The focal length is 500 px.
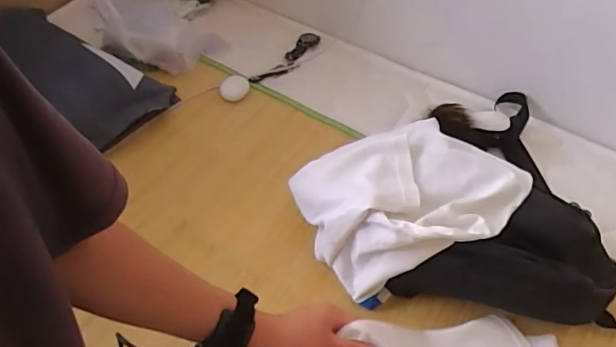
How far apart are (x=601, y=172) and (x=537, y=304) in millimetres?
318

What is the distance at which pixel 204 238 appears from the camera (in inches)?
29.26

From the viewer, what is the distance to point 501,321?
0.632 m

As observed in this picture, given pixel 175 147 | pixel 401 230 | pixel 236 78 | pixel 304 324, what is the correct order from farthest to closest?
pixel 236 78, pixel 175 147, pixel 401 230, pixel 304 324

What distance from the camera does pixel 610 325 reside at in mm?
641

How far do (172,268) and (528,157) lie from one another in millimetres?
634

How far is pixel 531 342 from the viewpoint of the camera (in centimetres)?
62.5

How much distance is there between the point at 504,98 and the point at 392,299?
458 millimetres

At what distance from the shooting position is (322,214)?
652 millimetres

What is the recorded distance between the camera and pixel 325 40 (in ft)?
3.468

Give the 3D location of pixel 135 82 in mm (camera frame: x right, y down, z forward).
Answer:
(-302, -160, 882)

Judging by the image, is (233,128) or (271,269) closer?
(271,269)

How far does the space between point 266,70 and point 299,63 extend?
0.234 ft

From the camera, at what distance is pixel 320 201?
0.658 metres

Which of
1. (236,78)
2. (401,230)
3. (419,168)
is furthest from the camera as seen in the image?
(236,78)

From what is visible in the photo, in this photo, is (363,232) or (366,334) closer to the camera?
(366,334)

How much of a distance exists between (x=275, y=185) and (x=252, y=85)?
0.814ft

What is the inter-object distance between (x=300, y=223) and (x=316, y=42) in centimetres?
45.1

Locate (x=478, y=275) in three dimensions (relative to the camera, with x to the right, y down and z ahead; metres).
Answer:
(0.208, 0.124, 0.613)

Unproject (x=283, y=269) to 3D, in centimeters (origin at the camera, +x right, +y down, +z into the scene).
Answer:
(-3.3, 13.1, 68.8)

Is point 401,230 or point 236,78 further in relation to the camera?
point 236,78

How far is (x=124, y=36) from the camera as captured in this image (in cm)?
95.9

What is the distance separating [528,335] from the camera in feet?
2.081
